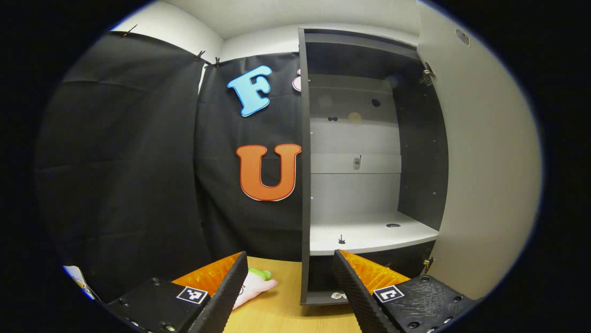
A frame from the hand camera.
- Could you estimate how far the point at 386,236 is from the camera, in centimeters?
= 33.0
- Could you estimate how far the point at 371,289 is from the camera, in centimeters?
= 7.1
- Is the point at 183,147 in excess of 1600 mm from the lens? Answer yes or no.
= no
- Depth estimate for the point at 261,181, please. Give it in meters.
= 0.756
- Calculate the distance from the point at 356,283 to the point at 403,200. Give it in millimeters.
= 558
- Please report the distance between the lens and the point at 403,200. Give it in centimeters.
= 51.2
